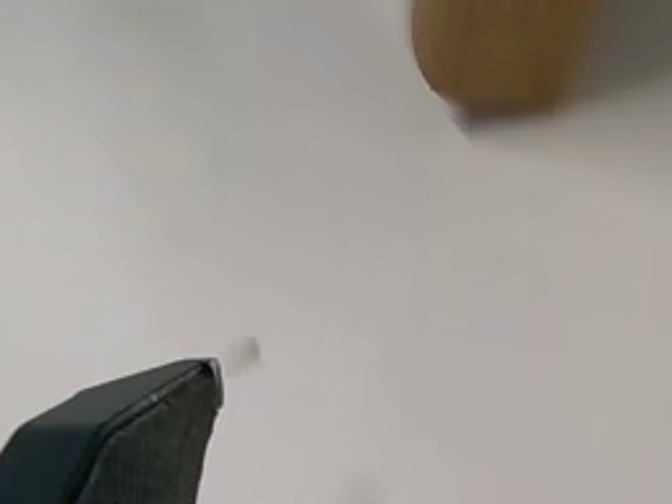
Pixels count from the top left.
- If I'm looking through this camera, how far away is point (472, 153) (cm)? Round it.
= 17
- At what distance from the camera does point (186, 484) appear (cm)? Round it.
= 9
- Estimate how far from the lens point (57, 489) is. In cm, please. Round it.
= 7
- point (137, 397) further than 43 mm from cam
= Yes.
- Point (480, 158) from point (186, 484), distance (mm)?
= 95
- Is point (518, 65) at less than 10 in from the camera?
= Yes.
